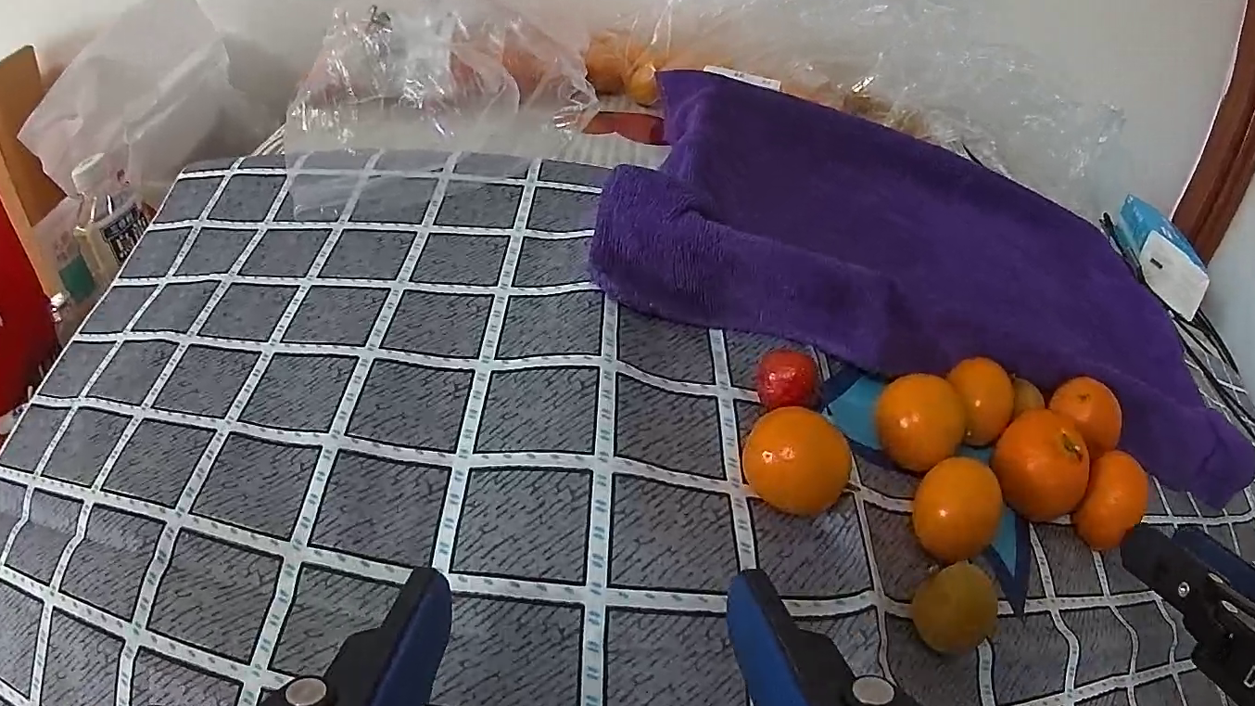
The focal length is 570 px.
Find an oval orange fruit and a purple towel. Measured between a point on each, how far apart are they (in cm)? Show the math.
Oval orange fruit: at (797, 456), depth: about 15.3 cm
Purple towel: at (792, 218), depth: about 26.5 cm
Gap in the image plane: about 12.5 cm
Depth gap = 26.5 - 15.3 = 11.2 cm
Distance = sqrt(gap in the image plane^2 + depth gap^2) = sqrt(12.5^2 + 11.2^2) = 16.8 cm
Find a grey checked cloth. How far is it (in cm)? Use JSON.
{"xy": [287, 411], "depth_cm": 17.3}
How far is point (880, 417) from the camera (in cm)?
17.5
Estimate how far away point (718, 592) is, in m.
0.147
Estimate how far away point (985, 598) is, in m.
0.127
